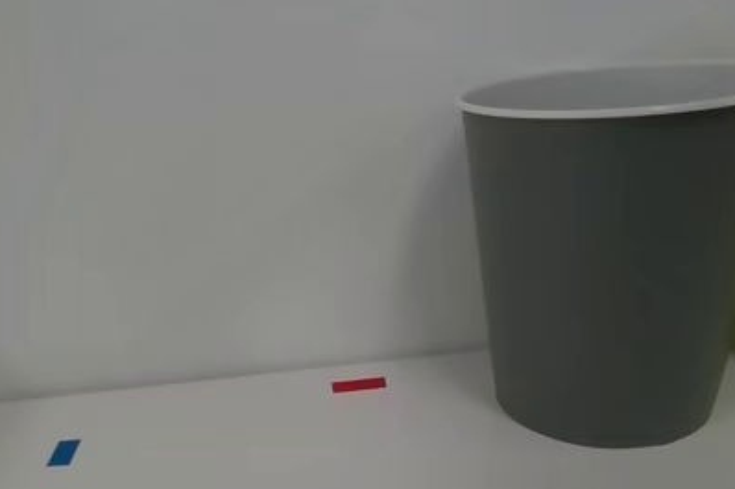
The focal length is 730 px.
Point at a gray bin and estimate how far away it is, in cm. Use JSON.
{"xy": [614, 248], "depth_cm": 42.0}
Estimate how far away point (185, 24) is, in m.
0.537
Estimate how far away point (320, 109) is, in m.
0.565
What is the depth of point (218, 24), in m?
0.538
